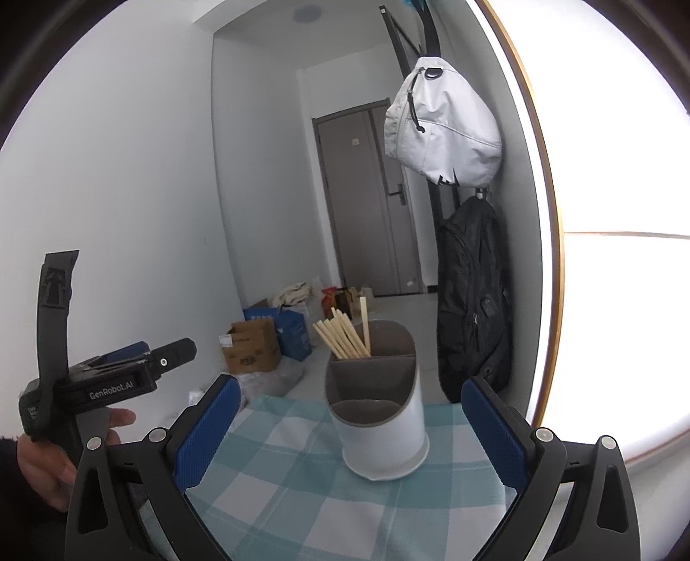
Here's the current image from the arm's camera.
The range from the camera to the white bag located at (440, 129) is 37.9 cm.
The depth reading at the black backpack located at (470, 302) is 46.0 cm.
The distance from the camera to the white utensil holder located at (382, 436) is 24.6 cm.
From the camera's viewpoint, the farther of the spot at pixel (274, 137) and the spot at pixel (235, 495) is the spot at pixel (274, 137).
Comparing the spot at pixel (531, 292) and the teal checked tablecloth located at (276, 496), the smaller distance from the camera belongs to the teal checked tablecloth located at (276, 496).
